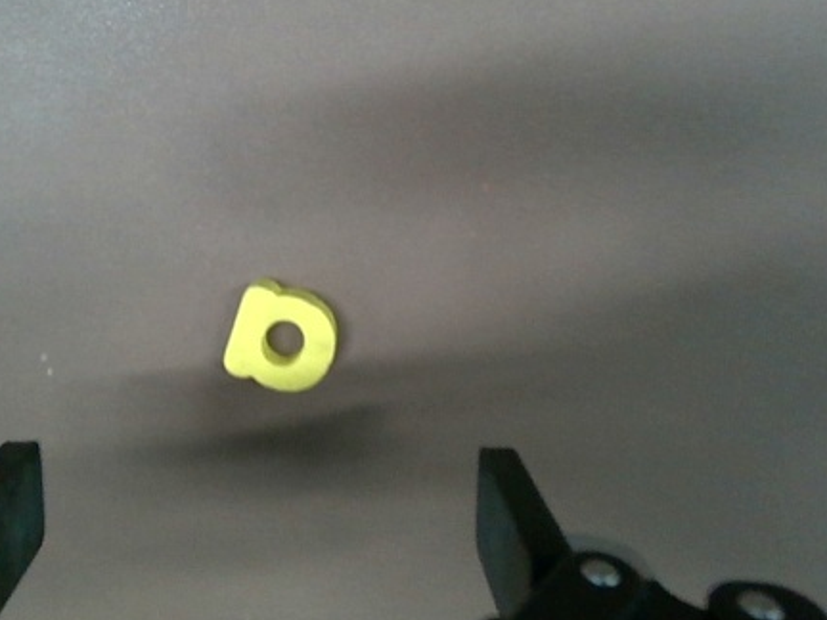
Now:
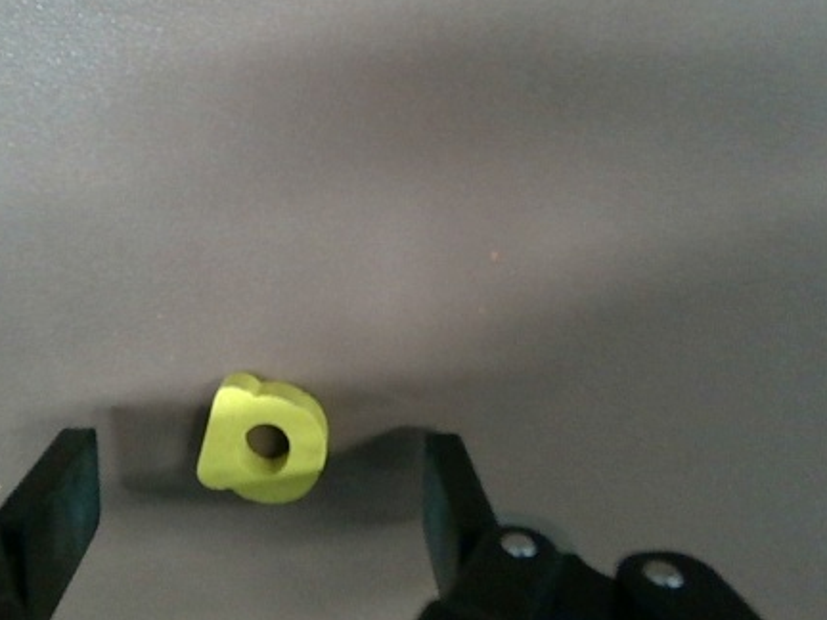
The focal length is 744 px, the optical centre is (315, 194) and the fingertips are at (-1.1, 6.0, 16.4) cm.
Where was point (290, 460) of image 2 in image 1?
[303, 353]
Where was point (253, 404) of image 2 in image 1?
[275, 303]
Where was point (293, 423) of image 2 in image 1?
[309, 322]
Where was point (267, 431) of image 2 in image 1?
[285, 327]
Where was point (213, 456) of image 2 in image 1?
[238, 348]
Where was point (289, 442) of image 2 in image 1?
[304, 338]
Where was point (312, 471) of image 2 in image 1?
[323, 364]
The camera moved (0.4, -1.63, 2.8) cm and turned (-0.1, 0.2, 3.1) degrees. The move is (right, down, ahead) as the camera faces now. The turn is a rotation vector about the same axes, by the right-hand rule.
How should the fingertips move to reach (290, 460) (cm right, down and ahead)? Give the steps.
Same point in image 1: (303, 353)
Lens distortion: small
Without the rotation = (303, 353) rotated by (0.1, -0.2, -3.1) degrees = (309, 352)
Disparity in y = 352 - 460 = -108 px
Pixels from centre = 352 - 194 = 158 px
Depth = (focal length * move down - pixels from centre * move ahead) / disparity = (744 * (-1.63) - 158 * 2.8) / (-108) = (-1212.72 - 442.4) / (-108) = -1655.12 / (-108) = 15.3 cm
Right of the camera = (x - centre x) * depth / focal length = (290 - 315) * 15.3 / 744 = -0.5 cm
Down from the camera = (y - centre y) * depth / focal length = (460 - 194) * 15.3 / 744 = 5.5 cm
Offset = (right, down, depth) - fingertips = (-0.5, 5.5, 15.3) - (-1.1, 6.0, 16.4) = (0.6, -0.5, -1.1) cm
Would the fingertips close on that exact spot? yes
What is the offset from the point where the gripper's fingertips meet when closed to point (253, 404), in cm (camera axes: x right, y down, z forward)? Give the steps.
Same point in image 1: (275, 303)
Lens distortion: small
Without the rotation = (275, 303) rotated by (0.1, -0.2, -3.1) degrees = (278, 304)
Disparity in y = 304 - 404 = -100 px
Pixels from centre = 304 - 194 = 110 px
Depth = (focal length * move down - pixels from centre * move ahead) / disparity = (744 * (-1.63) - 110 * 2.8) / (-100) = (-1212.72 - 308) / (-100) = -1520.72 / (-100) = 15.2 cm
Right of the camera = (x - centre x) * depth / focal length = (253 - 315) * 15.2 / 744 = -1.3 cm
Down from the camera = (y - centre y) * depth / focal length = (404 - 194) * 15.2 / 744 = 4.3 cm
Offset = (right, down, depth) - fingertips = (-1.3, 4.3, 15.2) - (-1.1, 6.0, 16.4) = (-0.2, -1.7, -1.2) cm
Would the fingertips close on that exact spot? maybe
